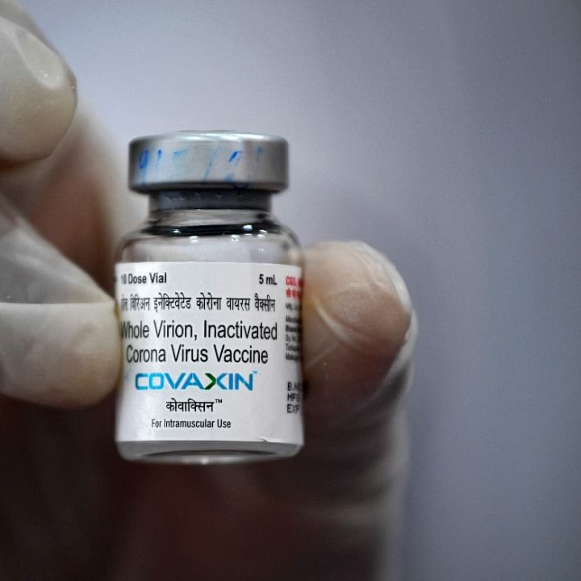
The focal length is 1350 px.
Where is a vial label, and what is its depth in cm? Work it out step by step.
Location: (210, 353)
Opposite edges: (120, 315), (300, 390)
Span in pixels = √((300 − 120)² + (390 − 315)²) = 195 px
True span ≈ 2.4 cm
Depth = focal length × true span ÷ span in pixels = 1350 × 2.4 ÷ 195 = 16.6 cm
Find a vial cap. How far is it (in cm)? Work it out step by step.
Location: (207, 160)
Opposite edges: (129, 162), (286, 160)
Span in pixels = √((286 − 129)² + (162 − 160)²) = 157 px
True span ≈ 2.0 cm
Depth = focal length × true span ÷ span in pixels = 1350 × 2.0 ÷ 157 = 17.2 cm
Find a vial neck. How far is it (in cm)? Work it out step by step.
Location: (211, 199)
Opposite edges: (151, 201), (271, 198)
Span in pixels = √((271 − 151)² + (201 − 198)²) = 120 px
True span ≈ 1.6 cm
Depth = focal length × true span ÷ span in pixels = 1350 × 1.6 ÷ 120 = 18.0 cm
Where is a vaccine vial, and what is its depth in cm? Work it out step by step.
Location: (211, 305)
Opposite edges: (207, 131), (207, 463)
Span in pixels = 463 − 131 = 332 px
True span ≈ 4.2 cm
Depth = focal length × true span ÷ span in pixels = 1350 × 4.2 ÷ 332 = 17.1 cm
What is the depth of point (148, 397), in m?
0.170
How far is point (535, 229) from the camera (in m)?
0.199
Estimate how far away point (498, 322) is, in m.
0.200
